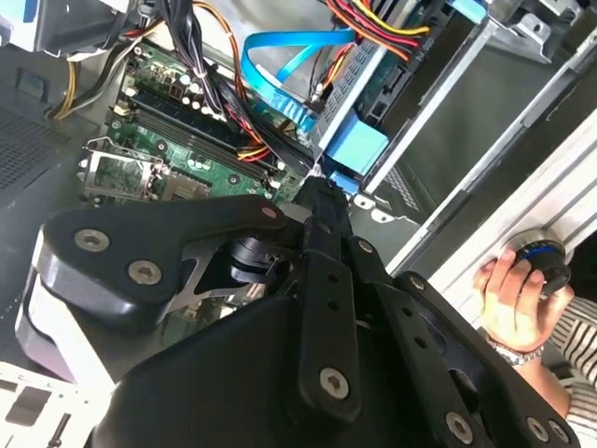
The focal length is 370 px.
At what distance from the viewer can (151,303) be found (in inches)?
2.62

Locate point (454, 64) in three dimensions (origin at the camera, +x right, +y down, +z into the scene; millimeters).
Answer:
(81, -81, 189)

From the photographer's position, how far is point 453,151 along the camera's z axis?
10.74 inches

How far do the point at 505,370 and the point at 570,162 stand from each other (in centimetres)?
40.1

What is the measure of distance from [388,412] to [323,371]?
0.059ft

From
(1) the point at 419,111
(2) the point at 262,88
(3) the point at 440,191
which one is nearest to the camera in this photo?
(2) the point at 262,88

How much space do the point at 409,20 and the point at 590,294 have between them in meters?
0.750

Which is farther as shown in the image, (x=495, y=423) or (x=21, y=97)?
(x=21, y=97)

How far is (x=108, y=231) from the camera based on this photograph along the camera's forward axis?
7.6 centimetres

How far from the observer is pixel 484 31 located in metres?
0.179

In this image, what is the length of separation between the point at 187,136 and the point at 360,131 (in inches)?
7.70

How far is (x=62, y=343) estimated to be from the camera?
0.069 metres

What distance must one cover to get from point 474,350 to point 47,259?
0.100 meters

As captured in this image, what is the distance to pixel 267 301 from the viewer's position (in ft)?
0.271

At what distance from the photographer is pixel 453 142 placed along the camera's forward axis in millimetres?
277

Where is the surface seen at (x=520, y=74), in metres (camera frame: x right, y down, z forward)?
(0.141, -0.093, 0.230)

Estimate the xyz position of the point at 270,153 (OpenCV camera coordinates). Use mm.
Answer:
(-24, -64, 343)

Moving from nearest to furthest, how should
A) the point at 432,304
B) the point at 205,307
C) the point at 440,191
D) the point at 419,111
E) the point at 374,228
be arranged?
the point at 432,304 → the point at 419,111 → the point at 440,191 → the point at 374,228 → the point at 205,307

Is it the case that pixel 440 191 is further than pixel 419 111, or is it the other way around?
pixel 440 191

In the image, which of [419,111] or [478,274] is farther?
[478,274]

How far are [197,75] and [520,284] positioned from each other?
402mm

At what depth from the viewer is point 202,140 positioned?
1.124 feet

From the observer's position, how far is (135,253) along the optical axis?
74mm
